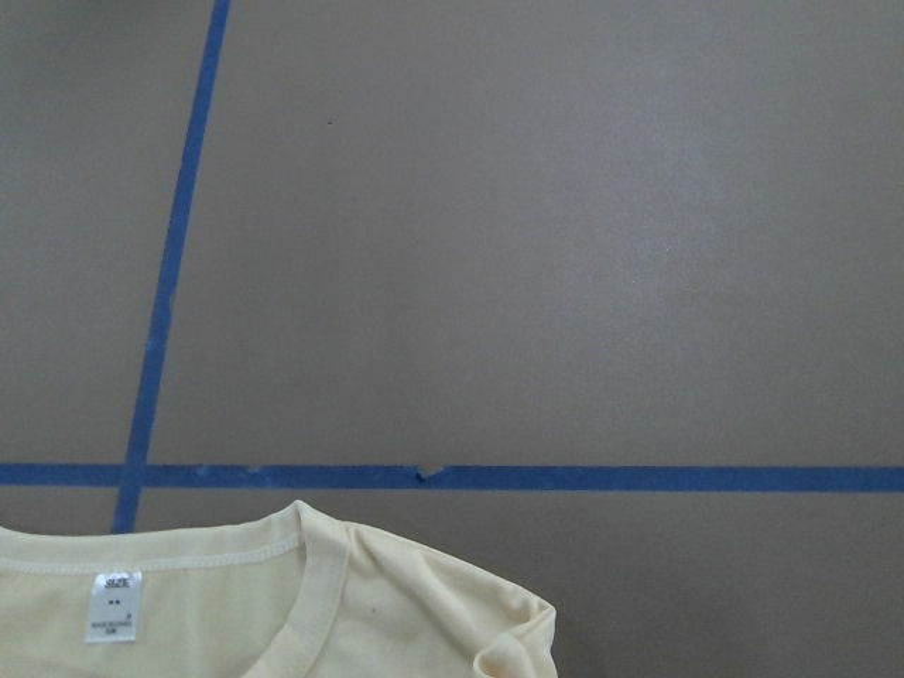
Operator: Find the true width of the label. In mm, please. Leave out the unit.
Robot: 20
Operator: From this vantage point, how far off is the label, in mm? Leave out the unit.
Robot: 262
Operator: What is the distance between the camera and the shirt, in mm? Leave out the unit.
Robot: 255
